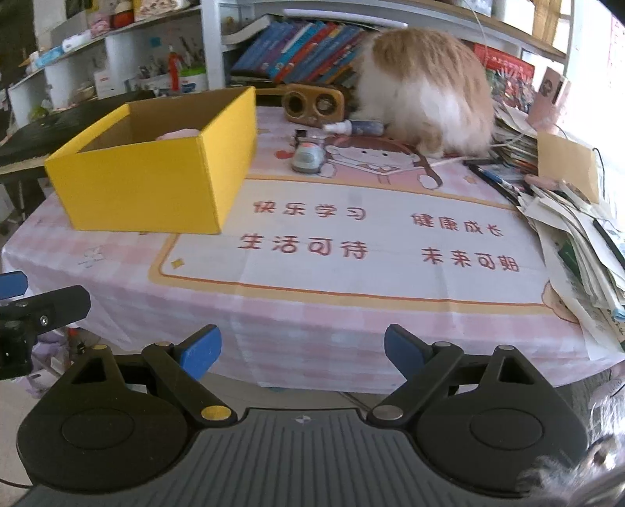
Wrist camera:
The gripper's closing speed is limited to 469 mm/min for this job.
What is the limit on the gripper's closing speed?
469 mm/min

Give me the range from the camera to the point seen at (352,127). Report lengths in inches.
19.6

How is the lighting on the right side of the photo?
The right edge is very bright, with light coming in that washes out the background there.

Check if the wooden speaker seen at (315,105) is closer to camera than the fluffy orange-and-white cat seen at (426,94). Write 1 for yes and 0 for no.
0

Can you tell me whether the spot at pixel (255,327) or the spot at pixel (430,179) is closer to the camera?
spot at pixel (255,327)

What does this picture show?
A robot gripper faces a desk with a pink checked cloth, where a fluffy orange-and-white animal sits near a yellow box, books and piles of paper.

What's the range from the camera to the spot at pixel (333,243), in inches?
12.1

